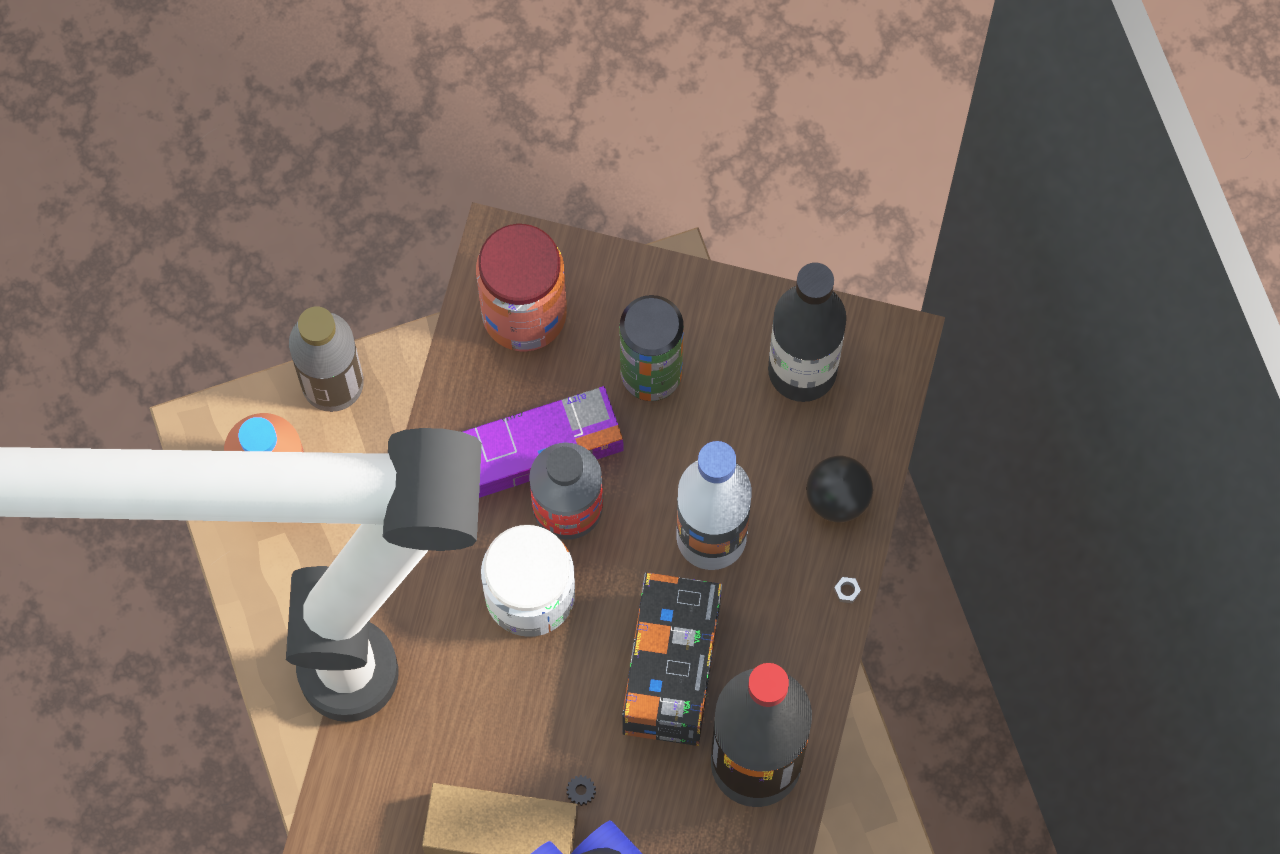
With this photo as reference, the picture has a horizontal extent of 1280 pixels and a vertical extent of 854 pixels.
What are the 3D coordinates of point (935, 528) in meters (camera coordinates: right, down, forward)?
(0.330, 0.113, 3.892)

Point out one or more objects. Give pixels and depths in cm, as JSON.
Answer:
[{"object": "jar", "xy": [528, 581], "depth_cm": 285.5}]

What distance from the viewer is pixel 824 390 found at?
2.988 m

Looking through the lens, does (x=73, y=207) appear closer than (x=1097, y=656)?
No

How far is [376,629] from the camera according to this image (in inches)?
114.45

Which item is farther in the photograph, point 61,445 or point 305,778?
point 61,445

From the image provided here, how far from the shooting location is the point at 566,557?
2.861 metres

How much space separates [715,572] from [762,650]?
7.8 cm

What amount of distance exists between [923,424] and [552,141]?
0.605 metres

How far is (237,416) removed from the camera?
9.831 ft

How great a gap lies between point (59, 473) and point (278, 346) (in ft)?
5.211

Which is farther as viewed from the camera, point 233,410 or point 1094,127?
point 233,410

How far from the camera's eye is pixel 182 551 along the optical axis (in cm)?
391.1

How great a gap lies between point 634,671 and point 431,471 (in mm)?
550

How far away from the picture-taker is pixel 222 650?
3878 millimetres

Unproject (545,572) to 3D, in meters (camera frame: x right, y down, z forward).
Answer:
(-0.078, 0.119, 2.857)

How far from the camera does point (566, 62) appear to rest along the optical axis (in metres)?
4.084

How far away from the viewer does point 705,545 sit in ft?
9.456
